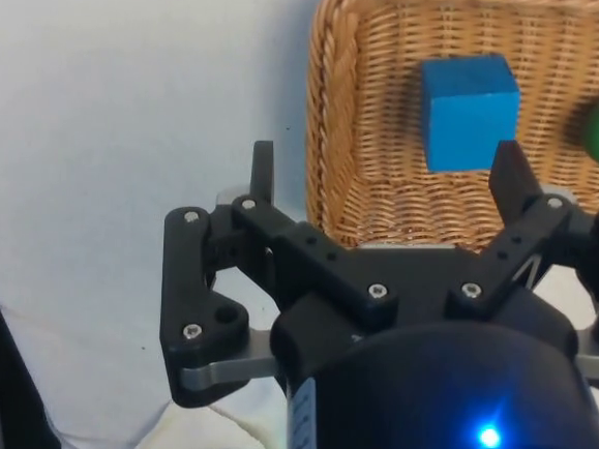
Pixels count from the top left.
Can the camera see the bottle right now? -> No.
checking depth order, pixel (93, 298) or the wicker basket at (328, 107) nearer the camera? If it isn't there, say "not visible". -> The wicker basket at (328, 107).
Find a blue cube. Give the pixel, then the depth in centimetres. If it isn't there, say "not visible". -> (471, 111), 35.4 centimetres
